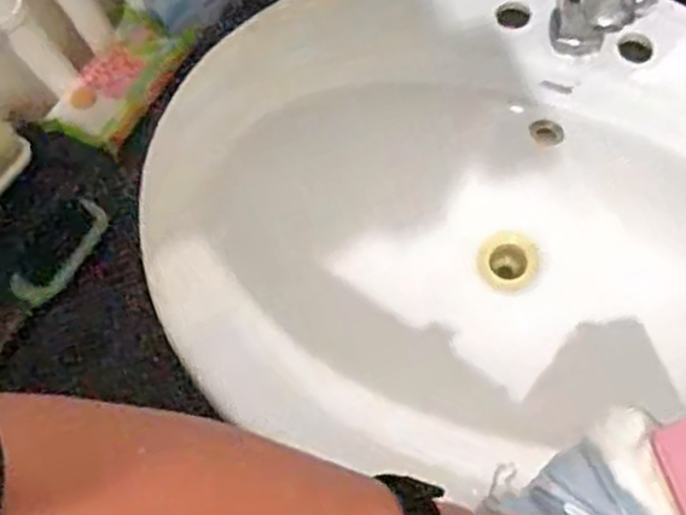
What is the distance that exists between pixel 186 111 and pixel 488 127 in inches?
9.32

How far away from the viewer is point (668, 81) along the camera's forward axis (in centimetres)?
60.4

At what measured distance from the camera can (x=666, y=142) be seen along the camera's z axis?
1.986ft

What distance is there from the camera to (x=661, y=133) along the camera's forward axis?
0.61 m

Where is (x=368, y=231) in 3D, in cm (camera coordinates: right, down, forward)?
(2.3, -2.2, 70.5)

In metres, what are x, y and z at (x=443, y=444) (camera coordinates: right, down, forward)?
(0.072, 0.132, 0.582)

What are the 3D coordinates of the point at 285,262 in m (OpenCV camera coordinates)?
(-0.047, 0.004, 0.705)

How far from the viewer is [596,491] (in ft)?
1.51

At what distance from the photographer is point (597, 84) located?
619 millimetres

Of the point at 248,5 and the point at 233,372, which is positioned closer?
the point at 233,372

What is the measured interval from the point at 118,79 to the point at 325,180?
175 mm

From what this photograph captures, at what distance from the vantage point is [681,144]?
0.60 m

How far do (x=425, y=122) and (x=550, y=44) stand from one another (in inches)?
4.60

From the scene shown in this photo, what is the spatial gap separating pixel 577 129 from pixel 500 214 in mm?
104

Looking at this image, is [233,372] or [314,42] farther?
[314,42]

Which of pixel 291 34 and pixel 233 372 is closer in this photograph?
pixel 233 372

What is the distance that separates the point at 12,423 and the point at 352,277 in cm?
42.6

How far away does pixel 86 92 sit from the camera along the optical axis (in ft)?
2.13

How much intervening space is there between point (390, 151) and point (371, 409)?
21.3 centimetres

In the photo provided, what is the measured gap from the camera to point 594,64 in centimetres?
62.3

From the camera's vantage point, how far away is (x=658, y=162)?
613 millimetres
